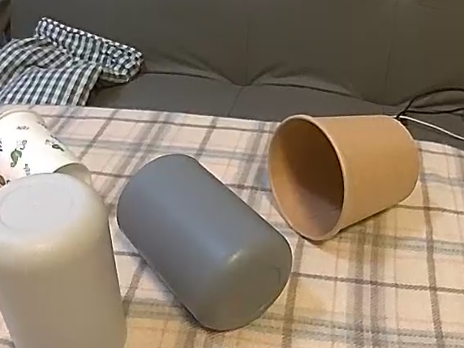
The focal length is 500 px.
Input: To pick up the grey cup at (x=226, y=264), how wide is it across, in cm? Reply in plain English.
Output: The grey cup at (x=226, y=264) has a width of 6.6 cm.
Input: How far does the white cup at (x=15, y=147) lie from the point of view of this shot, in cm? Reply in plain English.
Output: Along the camera's viewing axis, the white cup at (x=15, y=147) is 36.2 cm out.
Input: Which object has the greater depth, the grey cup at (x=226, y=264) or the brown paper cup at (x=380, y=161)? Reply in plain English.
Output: From the camera's viewpoint, the farther of the grey cup at (x=226, y=264) and the brown paper cup at (x=380, y=161) is the brown paper cup.
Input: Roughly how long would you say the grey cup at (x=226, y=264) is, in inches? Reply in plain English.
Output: In the real world, the longest dimension of the grey cup at (x=226, y=264) is about 4.6 in.
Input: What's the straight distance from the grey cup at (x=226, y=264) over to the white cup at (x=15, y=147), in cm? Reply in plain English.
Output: A straight line from the grey cup at (x=226, y=264) to the white cup at (x=15, y=147) would be 19.7 cm long.
